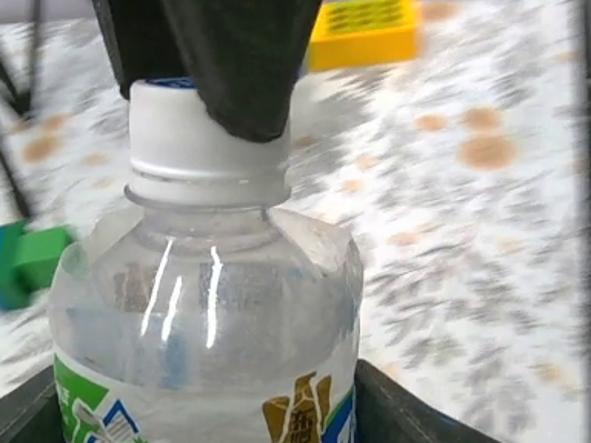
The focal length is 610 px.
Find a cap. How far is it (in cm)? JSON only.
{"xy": [200, 128], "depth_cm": 10.0}
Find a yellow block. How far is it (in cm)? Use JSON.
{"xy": [367, 28], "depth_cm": 54.4}
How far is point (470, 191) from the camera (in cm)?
44.2
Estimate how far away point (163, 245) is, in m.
0.107
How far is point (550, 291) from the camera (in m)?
0.378
